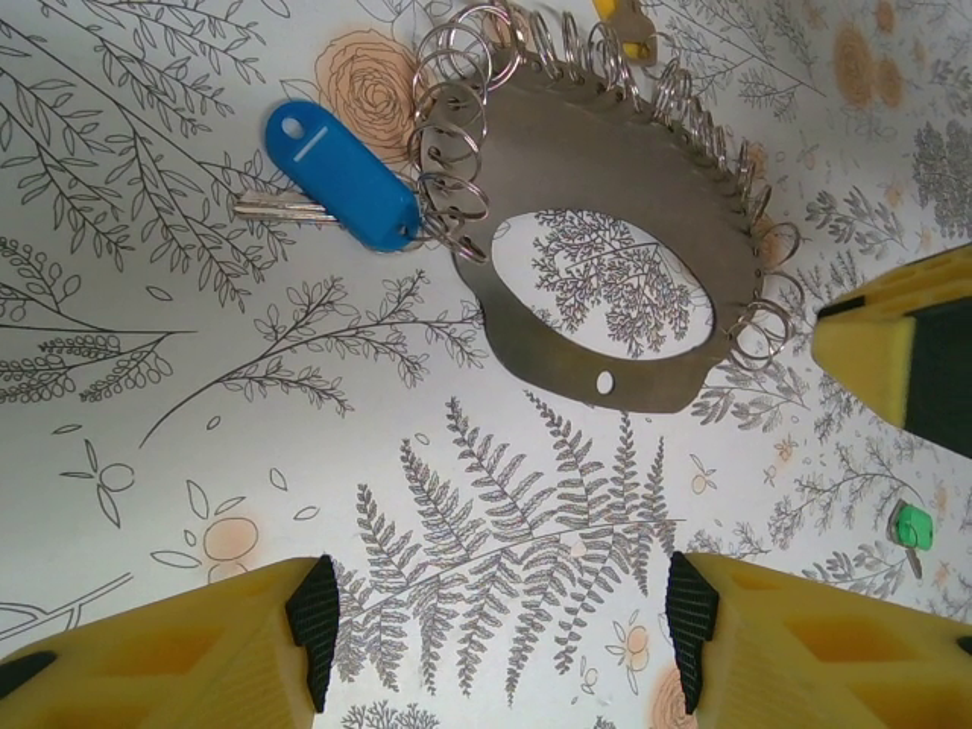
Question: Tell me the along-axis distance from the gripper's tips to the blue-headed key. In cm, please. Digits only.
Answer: 9.9

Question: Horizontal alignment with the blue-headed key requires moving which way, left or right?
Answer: left

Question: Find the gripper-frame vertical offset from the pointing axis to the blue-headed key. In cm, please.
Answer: 4.8 up

